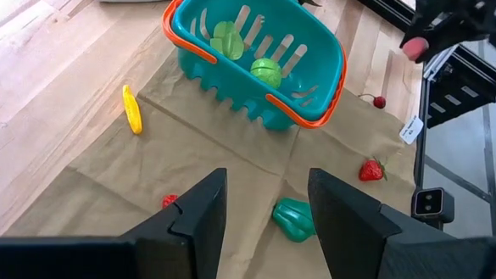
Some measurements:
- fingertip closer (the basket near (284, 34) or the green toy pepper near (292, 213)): The green toy pepper.
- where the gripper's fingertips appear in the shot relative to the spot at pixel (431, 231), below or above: Above.
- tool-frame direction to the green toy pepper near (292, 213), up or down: Down.
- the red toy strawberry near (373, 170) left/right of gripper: Right.
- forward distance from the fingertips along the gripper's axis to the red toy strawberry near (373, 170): 28.0cm.
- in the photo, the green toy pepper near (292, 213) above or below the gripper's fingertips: Below.
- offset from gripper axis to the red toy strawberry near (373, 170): Right 18.2cm, down 13.8cm.
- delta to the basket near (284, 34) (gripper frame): Right 4.5cm, up 5.7cm, forward 34.9cm.
